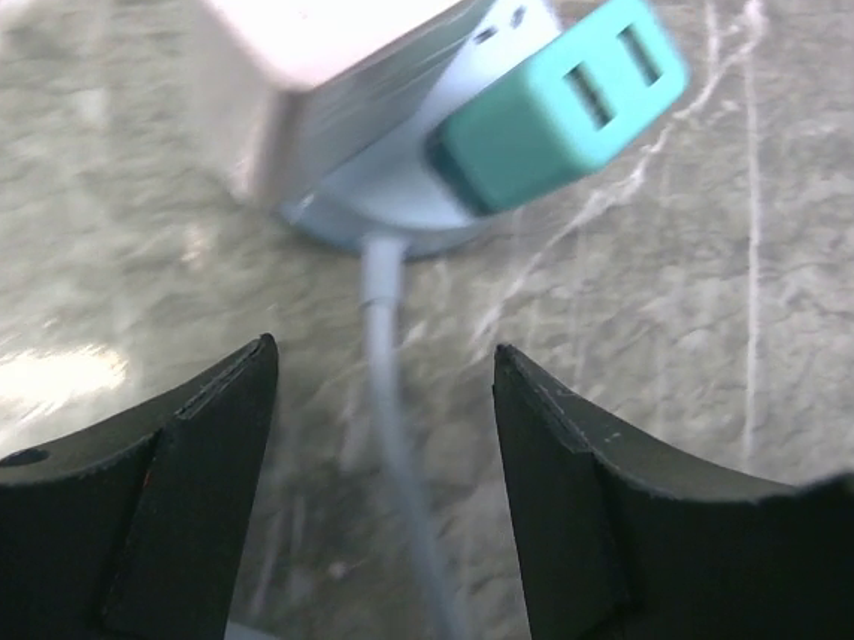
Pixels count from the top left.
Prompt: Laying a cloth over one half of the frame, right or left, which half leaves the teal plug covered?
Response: Right.

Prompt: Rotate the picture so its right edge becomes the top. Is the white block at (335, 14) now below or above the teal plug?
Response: Below.

